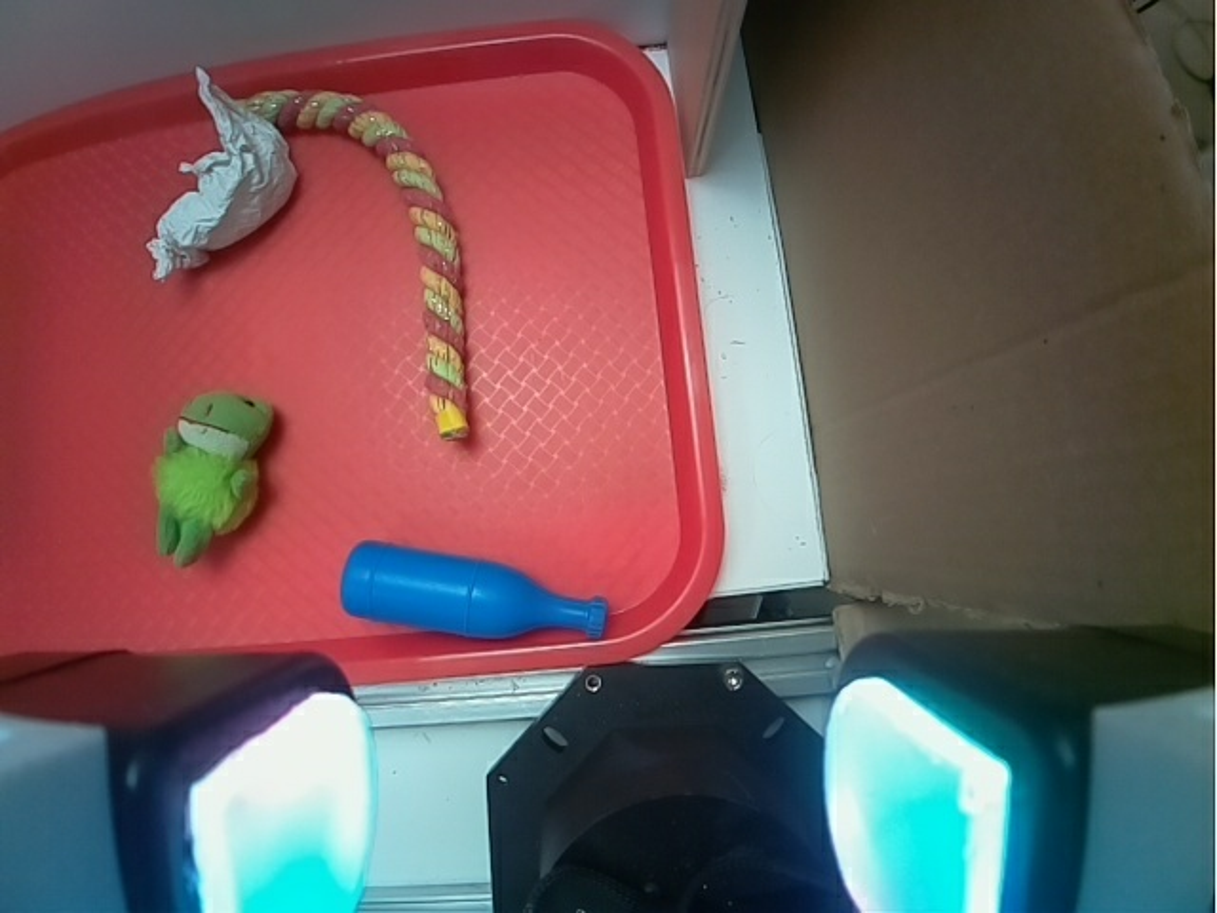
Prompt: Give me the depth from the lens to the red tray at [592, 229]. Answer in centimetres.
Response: 29.6

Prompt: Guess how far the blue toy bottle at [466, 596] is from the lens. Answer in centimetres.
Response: 26.0

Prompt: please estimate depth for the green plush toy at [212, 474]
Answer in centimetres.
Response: 26.0

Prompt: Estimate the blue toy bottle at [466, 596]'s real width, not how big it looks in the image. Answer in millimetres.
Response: 33

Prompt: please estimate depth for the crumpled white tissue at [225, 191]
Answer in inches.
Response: 10.6

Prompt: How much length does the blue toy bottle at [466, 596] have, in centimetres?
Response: 11.2

